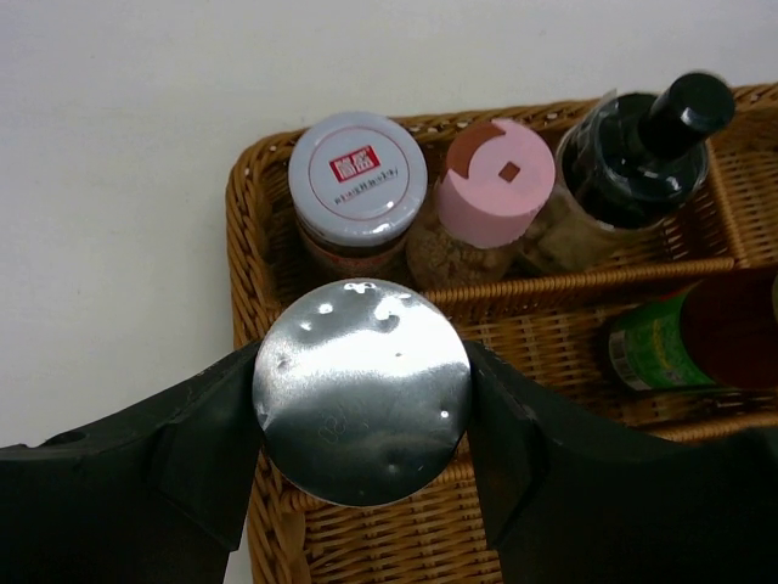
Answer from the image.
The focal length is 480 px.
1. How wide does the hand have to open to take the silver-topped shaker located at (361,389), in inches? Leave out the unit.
2.1
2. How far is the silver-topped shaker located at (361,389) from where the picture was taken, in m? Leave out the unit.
0.115
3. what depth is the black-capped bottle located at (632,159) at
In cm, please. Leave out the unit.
19.7
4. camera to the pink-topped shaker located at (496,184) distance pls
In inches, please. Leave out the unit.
7.7
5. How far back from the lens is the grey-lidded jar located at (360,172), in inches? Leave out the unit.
8.2
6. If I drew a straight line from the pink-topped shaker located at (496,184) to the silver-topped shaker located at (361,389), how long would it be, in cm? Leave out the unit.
11.9
